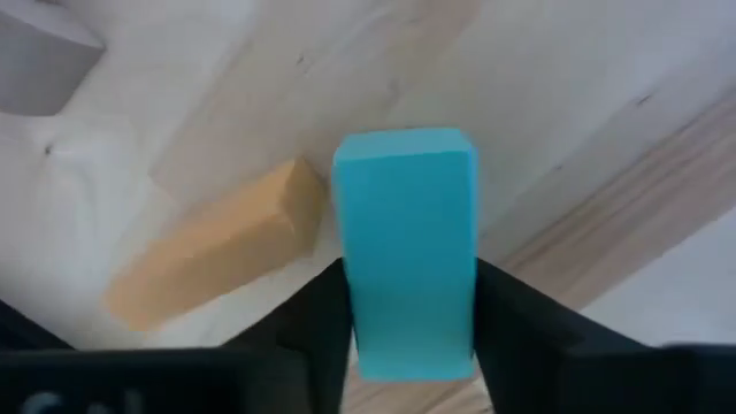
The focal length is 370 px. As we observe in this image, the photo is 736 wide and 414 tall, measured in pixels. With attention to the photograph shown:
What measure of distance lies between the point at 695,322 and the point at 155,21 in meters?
0.183

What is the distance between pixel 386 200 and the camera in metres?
0.082

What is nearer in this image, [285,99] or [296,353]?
[296,353]

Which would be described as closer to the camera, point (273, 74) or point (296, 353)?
point (296, 353)

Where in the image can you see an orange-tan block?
[213,259]

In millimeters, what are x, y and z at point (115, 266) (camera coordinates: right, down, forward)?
(-92, 20, 133)

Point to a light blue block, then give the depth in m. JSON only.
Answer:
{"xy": [405, 248], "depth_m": 0.085}

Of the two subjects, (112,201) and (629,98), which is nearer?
(629,98)

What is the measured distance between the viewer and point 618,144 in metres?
0.099

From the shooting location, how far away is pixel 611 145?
0.099 m

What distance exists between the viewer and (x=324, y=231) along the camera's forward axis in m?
0.118

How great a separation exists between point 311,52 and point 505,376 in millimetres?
91

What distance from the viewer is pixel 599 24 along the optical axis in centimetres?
8.9

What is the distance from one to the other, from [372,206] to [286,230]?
2.2 cm

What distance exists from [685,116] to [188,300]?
0.135 m

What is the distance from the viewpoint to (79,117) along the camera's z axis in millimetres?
114

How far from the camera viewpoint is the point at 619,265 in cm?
11.1

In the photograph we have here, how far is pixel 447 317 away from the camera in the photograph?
0.297ft

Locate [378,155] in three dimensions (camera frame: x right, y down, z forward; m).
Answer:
(0.002, -0.012, 0.080)
